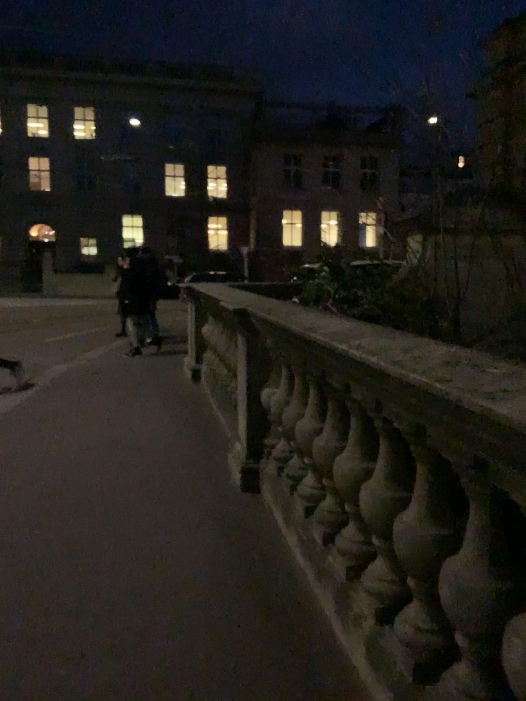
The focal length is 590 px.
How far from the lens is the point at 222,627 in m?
2.07

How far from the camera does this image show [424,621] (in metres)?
1.54

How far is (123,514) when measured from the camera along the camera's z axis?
299 cm

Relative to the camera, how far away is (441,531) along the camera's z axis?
1.52m

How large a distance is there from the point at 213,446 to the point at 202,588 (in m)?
1.76

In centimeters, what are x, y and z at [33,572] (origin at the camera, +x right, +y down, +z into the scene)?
(-95, 96, 245)

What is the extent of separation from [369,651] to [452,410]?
1010 mm

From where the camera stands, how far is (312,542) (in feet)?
7.77

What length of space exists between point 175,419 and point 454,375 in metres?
3.73

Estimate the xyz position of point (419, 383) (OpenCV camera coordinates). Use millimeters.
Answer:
(325, 84, 1216)

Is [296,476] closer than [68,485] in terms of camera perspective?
Yes

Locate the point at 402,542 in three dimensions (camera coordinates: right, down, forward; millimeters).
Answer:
(375, 531, 1565)

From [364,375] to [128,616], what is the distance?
1256 millimetres

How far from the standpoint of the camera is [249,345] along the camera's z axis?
3.51 m

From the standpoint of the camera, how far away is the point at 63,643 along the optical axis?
6.57 feet

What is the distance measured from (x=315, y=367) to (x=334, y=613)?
0.91m

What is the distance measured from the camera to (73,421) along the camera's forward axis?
4711mm

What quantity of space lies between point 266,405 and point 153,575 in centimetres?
119

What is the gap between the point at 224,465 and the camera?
3684mm
